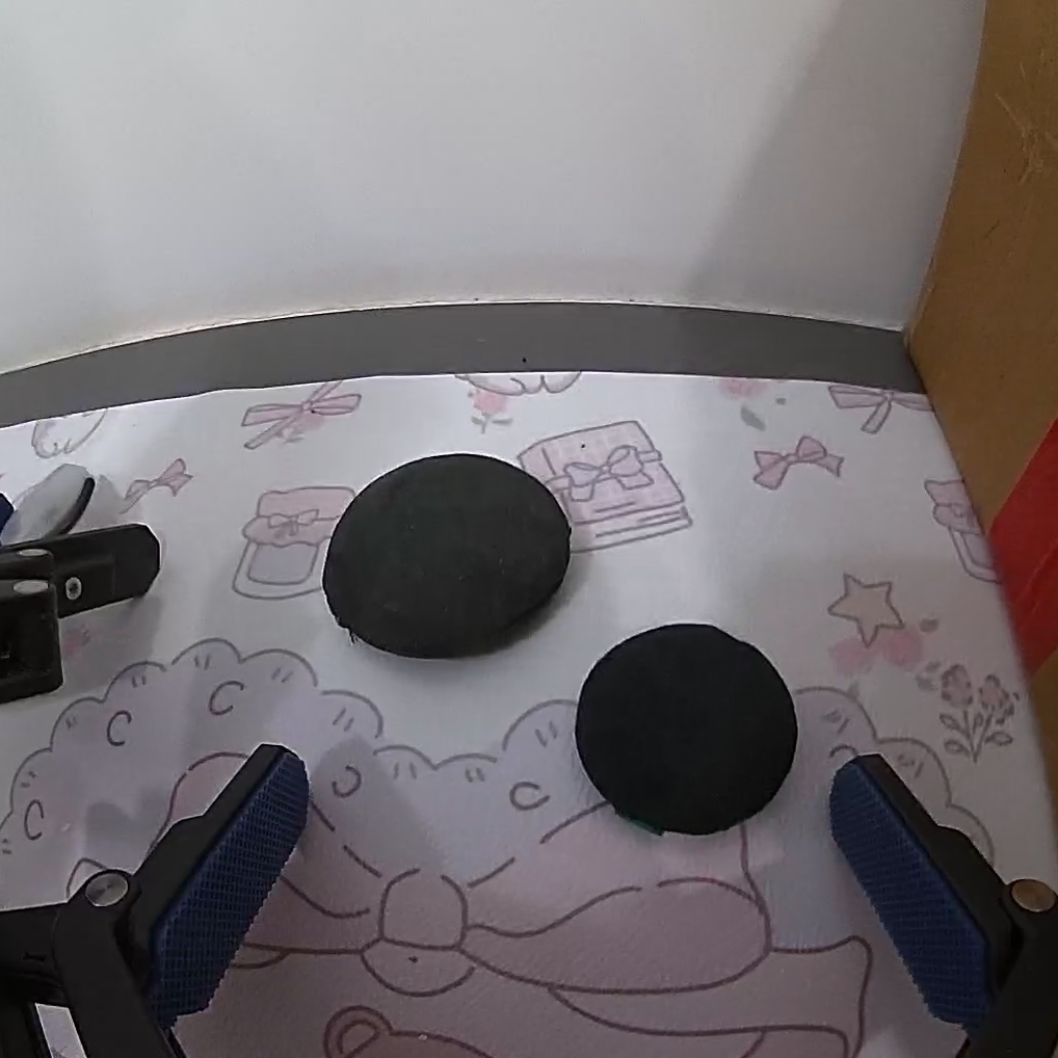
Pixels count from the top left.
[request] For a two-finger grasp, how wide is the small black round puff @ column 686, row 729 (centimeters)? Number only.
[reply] 4.2
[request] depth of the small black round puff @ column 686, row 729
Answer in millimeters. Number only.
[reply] 113
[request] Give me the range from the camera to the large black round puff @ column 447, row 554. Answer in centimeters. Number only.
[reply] 13.2
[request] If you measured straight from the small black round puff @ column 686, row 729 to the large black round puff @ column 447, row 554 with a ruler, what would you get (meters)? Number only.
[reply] 0.060
